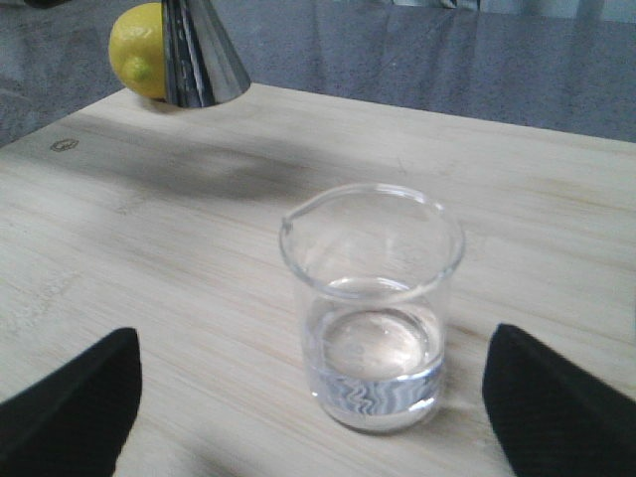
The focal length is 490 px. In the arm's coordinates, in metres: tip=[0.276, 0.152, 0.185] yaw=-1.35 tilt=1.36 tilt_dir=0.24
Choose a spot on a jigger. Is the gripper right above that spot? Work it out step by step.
Jigger: pixel (206, 75)
Going straight down, the gripper lands at: (340, 464)
Offset right in the image ≈ -0.047 m
Offset up in the image ≈ 0.148 m
Image right, in the arm's axes = (cos(yaw), sin(yaw)) = (cos(-1.35), sin(-1.35)) = (0.219, -0.976)
Image up, in the arm's axes = (-sin(yaw), cos(yaw)) = (0.976, 0.219)
Move = offset right * image right + offset up * image up = -0.047 * (0.219, -0.976) + 0.148 * (0.976, 0.219) = (0.134, 0.078) m
Target = tip + move = (0.276, 0.152) + (0.134, 0.078) = (0.410, 0.230) m
Distance to move = sqrt(0.134^2 + 0.078^2) = 0.155 m
Lined up (within 0.02 m)? 0.155 >= 0.02, so no
